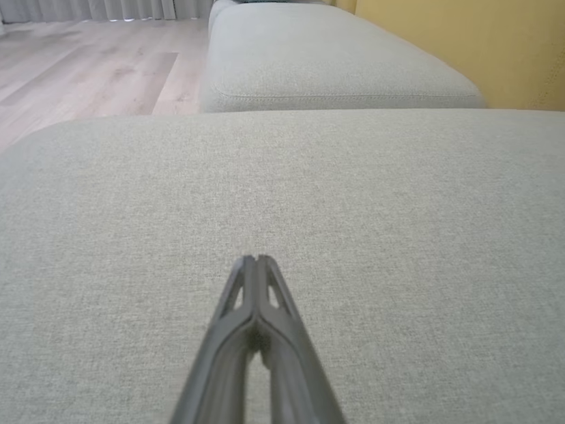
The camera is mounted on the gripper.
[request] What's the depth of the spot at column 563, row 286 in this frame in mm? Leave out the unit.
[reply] 219
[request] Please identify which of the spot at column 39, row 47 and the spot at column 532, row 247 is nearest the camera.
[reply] spot at column 532, row 247
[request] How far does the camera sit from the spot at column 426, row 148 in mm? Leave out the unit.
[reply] 352
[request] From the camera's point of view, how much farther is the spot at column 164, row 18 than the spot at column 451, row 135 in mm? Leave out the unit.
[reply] 2904
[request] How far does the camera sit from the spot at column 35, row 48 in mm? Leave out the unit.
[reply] 2254
